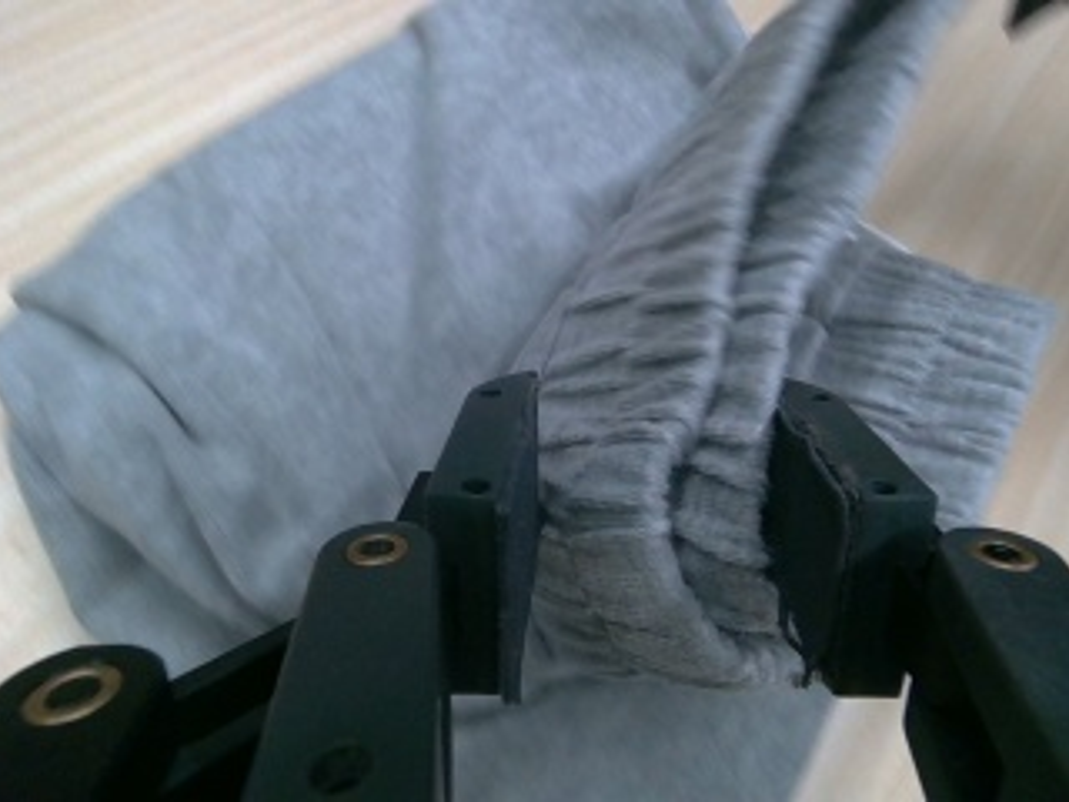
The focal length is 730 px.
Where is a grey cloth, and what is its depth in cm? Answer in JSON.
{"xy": [556, 195], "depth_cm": 19.0}
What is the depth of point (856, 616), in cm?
7.4
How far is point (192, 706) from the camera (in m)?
0.062
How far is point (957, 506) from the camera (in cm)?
12.3
